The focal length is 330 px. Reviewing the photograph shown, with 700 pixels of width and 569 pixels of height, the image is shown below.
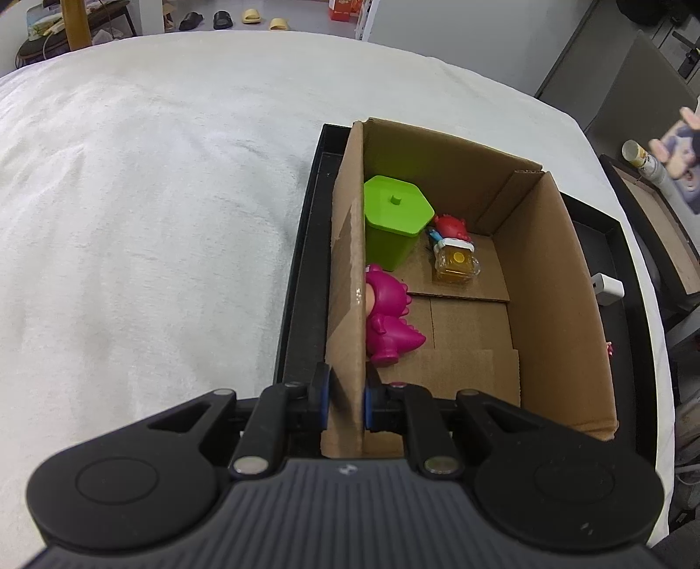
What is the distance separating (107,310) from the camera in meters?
0.20

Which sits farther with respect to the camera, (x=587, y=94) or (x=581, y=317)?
(x=587, y=94)

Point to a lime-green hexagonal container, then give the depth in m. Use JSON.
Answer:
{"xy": [396, 219], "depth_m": 0.203}

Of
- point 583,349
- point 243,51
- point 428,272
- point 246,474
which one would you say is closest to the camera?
point 246,474

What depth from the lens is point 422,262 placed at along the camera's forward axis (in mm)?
249

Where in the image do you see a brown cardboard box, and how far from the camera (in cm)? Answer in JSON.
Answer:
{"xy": [556, 280], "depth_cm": 19.0}

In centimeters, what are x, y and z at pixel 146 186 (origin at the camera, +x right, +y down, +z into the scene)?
(-18.4, -9.8, 25.1)

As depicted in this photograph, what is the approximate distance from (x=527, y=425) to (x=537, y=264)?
0.18 meters

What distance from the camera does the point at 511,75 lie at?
46.68 inches

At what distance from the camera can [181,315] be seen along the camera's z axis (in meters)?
0.21

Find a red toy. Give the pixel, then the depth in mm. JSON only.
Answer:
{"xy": [451, 226], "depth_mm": 244}

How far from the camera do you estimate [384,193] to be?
0.21 metres

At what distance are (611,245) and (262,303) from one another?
0.44 m

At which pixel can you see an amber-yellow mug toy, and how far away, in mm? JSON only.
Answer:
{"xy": [457, 263], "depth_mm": 230}

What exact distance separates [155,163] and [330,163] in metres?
0.18

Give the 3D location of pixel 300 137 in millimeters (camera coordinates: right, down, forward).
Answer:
(-47, -160, 309)

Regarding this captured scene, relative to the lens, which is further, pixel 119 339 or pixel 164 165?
pixel 164 165

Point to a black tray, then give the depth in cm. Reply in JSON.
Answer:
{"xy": [302, 280], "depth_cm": 23.3}

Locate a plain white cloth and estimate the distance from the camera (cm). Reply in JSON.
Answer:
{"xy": [153, 210], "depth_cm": 23.9}

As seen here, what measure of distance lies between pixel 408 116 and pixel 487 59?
1.31m

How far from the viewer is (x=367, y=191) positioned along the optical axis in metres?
0.21

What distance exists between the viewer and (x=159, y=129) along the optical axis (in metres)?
0.29

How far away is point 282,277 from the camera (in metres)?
0.23
